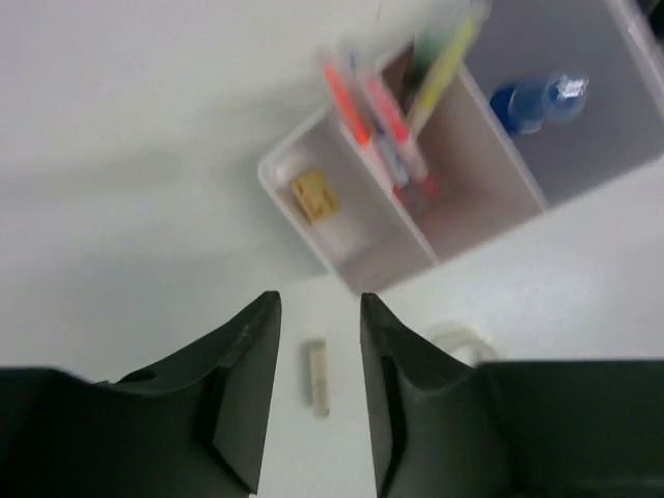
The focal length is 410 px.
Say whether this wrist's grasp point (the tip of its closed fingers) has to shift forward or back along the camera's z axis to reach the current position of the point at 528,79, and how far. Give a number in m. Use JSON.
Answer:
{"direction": "forward", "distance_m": 0.024}

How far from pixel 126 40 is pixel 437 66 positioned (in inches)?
8.05

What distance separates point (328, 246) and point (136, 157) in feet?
0.465

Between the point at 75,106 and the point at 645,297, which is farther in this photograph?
the point at 645,297

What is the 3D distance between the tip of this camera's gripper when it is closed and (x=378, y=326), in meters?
0.047

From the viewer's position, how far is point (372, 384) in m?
0.103

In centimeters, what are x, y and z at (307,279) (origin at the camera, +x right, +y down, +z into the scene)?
(-2.0, 1.8, 29.4)

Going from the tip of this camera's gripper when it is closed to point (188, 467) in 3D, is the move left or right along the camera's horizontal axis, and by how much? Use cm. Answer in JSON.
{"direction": "left", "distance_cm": 1.8}

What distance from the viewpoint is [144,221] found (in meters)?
0.277

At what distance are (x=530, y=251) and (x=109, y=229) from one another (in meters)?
0.302

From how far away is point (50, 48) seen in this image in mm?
250

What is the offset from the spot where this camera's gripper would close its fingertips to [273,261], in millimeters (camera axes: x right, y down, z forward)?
(-38, -11, 140)

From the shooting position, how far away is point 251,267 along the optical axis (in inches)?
11.37

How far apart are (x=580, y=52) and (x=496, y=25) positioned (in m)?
0.034

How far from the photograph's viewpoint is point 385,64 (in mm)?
168

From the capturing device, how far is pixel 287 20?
0.837ft

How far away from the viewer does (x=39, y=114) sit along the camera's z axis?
25.8 centimetres

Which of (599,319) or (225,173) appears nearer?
(225,173)

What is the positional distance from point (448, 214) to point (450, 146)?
4.3 cm

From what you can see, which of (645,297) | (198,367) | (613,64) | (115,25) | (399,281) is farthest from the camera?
(645,297)

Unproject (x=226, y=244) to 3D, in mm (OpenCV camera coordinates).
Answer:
(-76, -7, 284)

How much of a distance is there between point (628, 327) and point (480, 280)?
13.2 centimetres

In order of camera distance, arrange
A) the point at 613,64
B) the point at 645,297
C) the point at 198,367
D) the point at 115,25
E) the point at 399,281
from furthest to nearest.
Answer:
the point at 645,297 → the point at 115,25 → the point at 399,281 → the point at 613,64 → the point at 198,367

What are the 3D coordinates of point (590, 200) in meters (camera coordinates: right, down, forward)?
(0.189, -0.040, 0.296)

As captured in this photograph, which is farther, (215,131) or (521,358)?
(521,358)

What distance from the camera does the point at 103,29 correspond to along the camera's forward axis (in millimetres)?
250

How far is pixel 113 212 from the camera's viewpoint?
0.274 m
